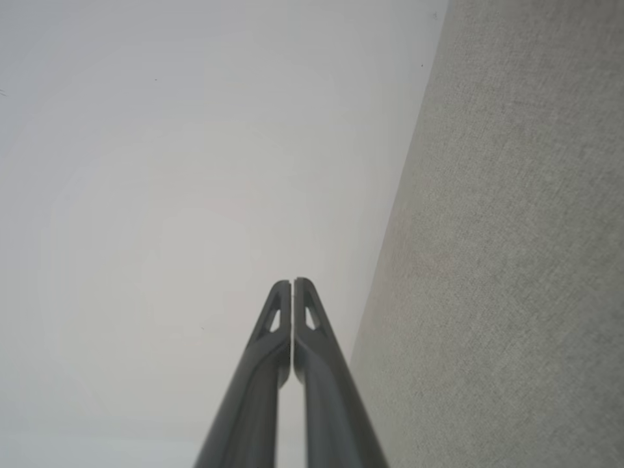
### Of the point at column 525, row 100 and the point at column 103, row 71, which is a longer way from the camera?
The point at column 103, row 71 is more distant.

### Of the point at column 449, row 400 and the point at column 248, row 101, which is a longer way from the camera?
The point at column 248, row 101 is more distant.

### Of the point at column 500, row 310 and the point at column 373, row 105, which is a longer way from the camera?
The point at column 373, row 105 is more distant.

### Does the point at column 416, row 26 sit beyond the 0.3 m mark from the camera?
Yes.

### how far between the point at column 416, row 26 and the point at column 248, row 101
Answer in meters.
Roughly 0.288 m.

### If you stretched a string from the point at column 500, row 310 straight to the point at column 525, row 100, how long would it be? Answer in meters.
~0.117 m

